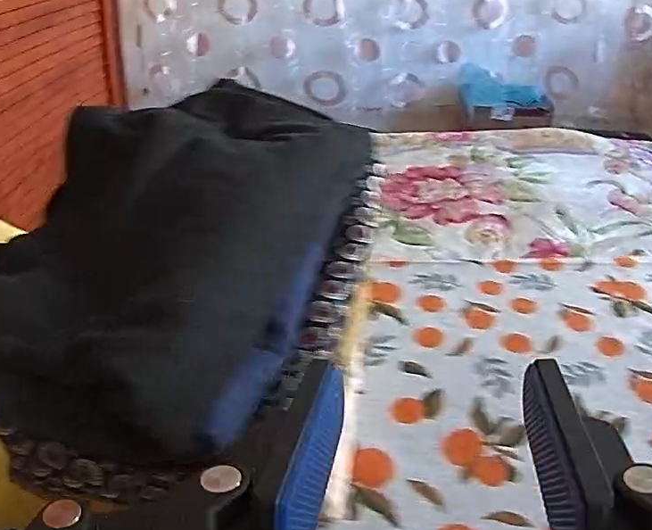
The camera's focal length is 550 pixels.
please estimate depth for point (550,54)
[centimetres]
Answer:
approx. 188.2 centimetres
Which is nearest the camera out of point (312,307) and point (638,226)?
Answer:
point (312,307)
Give me the difference in range between point (528,172) and point (103,215), the first being farther. [centimetres]
Answer:
approx. 95.0 centimetres
Point (318,475) vs point (581,190): is the first one nearer the camera?
Answer:
yes
what's the real distance point (581,190) to point (318,475)
[centimetres]
Answer:
approx. 120.9 centimetres
Q: distance between point (103,215) and point (638,226) (centimetres)?
Answer:
approx. 104.7 centimetres
